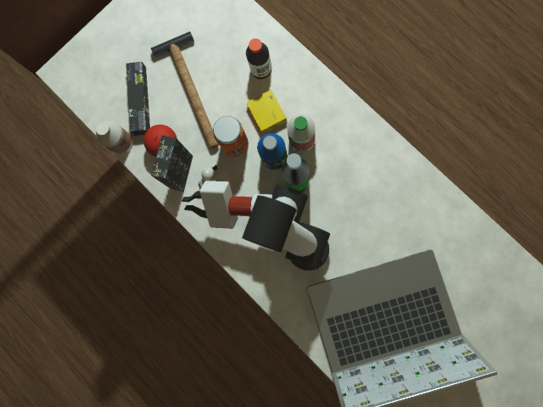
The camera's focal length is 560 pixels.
distance camera to the bottle at x=259, y=58: 1.3 metres
the bottle at x=259, y=58 distance from the box at x=137, y=97: 0.3 metres
the box at x=137, y=97 depth: 1.4 metres
farther from lens, the laptop at x=394, y=333 or the surface at x=103, y=148: the surface at x=103, y=148
est. distance the jar at x=230, y=136 to the laptop at x=394, y=333: 0.6 metres
the surface at x=164, y=25 or the jar at x=230, y=136 in front: the jar at x=230, y=136
nearest pick (the surface at x=344, y=209, the surface at x=478, y=145): the surface at x=344, y=209
